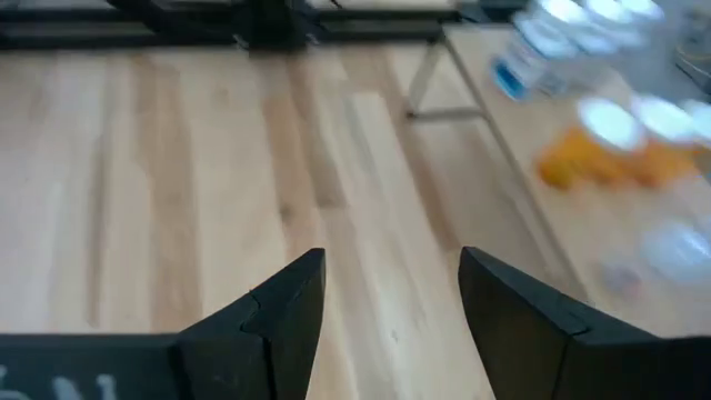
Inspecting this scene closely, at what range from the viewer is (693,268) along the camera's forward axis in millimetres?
304

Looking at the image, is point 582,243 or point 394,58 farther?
point 394,58

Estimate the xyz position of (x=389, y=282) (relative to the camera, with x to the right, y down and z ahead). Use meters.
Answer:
(0.033, 0.089, 0.402)

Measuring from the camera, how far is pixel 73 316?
326 millimetres

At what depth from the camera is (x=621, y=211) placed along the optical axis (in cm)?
32.1

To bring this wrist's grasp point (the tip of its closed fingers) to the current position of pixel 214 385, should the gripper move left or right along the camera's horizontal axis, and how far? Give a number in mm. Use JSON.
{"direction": "left", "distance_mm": 28}

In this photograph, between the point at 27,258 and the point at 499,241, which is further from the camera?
the point at 499,241

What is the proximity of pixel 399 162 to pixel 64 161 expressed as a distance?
394 mm

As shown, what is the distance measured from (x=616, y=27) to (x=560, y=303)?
0.385 m

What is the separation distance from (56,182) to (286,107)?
0.276 metres

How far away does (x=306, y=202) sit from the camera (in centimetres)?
43.2

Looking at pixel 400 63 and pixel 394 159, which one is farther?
pixel 400 63

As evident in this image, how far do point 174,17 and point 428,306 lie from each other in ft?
1.684

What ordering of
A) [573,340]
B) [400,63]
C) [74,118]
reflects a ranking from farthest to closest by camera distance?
[400,63], [74,118], [573,340]

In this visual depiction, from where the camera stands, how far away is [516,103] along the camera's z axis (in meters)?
0.366

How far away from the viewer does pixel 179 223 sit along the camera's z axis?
388 mm

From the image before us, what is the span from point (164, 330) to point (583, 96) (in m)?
0.496

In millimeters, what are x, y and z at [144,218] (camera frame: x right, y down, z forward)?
(-231, 16, 384)

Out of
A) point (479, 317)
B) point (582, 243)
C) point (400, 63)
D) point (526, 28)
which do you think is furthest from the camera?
point (400, 63)

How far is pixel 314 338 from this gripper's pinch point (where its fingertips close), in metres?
0.033

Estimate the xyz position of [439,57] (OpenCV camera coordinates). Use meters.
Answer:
(0.138, -0.253, 0.622)

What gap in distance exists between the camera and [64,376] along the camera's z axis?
3.6 centimetres

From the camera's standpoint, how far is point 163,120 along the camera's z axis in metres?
0.449

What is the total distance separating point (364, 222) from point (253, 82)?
261 millimetres

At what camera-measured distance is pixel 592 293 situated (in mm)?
273

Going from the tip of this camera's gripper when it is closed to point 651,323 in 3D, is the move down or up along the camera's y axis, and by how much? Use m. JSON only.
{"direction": "down", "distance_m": 0.073}

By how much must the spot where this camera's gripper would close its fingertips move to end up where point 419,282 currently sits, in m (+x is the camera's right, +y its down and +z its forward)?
(0.057, 0.072, 0.300)
